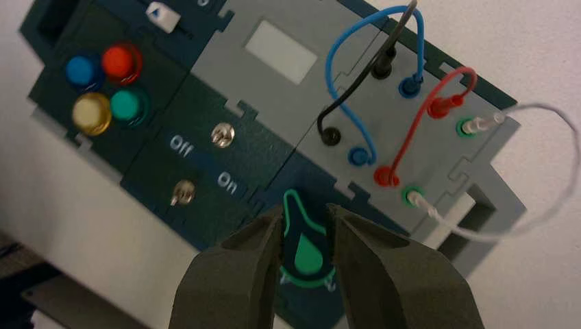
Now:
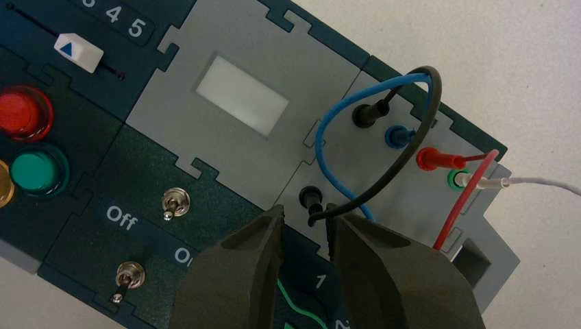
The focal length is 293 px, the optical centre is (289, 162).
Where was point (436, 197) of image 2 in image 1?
[444, 144]
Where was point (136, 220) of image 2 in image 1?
[192, 147]
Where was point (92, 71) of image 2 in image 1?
[170, 31]
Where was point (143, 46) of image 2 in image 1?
[208, 13]
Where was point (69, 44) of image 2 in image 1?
[156, 10]
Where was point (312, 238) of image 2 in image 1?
[330, 173]
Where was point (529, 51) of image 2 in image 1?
[568, 25]
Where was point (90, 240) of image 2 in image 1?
[157, 161]
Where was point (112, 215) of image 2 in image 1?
[175, 142]
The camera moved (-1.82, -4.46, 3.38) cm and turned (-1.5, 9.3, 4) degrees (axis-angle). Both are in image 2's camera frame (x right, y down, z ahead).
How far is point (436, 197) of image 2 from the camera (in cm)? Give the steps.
Same point in image 1: (444, 144)
Lens distortion: small
With the camera's turn undone = (444, 144) rotated by (1.5, -9.3, -4) degrees = (386, 129)
Shift in y = 129 - 197 = -68 px
Pixels from centre = 129 - 162 = -33 px
Depth = (focal length * move down - pixels from centre * move ahead) / shift = (293 * (-4.46) - (-33) * 3.38) / (-68) = (-1306.78 - (-111.54)) / (-68) = -1195.24 / (-68) = 17.6 cm
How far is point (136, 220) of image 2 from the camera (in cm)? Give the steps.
Same point in image 1: (192, 147)
Lens distortion: small
With the camera's turn undone = (192, 147) rotated by (1.5, -9.3, -4) degrees = (134, 147)
Shift in y = 147 - 220 = -73 px
Pixels from centre = 147 - 162 = -15 px
Depth = (focal length * move down - pixels from centre * move ahead) / shift = (293 * (-4.46) - (-15) * 3.38) / (-73) = (-1306.78 - (-50.7)) / (-73) = -1256.08 / (-73) = 17.2 cm
